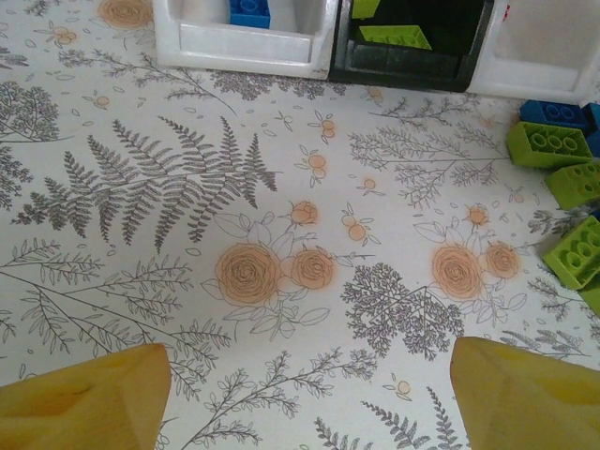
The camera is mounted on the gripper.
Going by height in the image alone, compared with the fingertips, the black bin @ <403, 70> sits higher.
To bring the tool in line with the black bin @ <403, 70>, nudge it right.
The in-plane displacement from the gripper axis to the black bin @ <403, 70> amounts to 76 millimetres to the right and 57 millimetres up.
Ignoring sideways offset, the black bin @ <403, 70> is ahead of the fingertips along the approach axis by 240 millimetres.
